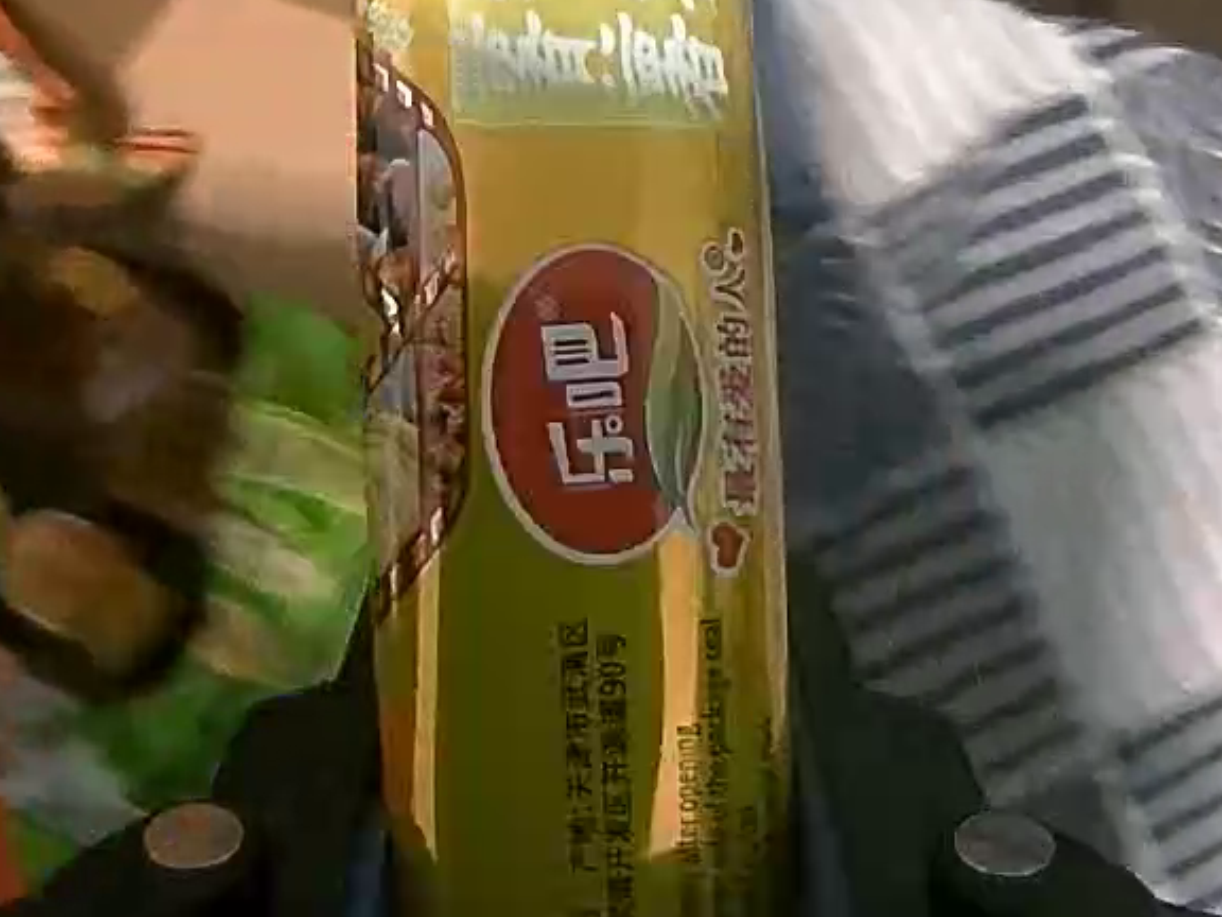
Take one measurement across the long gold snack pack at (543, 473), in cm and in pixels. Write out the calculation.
Actual span: about 2.8 cm
Edge pixels: (376, 479), (779, 465)
Apparent span = sqrt((779 - 376)^2 + (479 - 465)^2) = 403 px
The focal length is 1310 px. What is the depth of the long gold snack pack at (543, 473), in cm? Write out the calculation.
Distance from the camera = focal length * actual span / apparent span = 1310 * 2.8 / 403 = 9.1 cm
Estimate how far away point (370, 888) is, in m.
0.08
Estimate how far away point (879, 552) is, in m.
0.28
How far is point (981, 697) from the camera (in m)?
0.27
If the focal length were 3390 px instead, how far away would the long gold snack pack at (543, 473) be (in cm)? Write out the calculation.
Distance from the camera = focal length * actual span / apparent span = 3390 * 2.8 / 403 = 23.6 cm
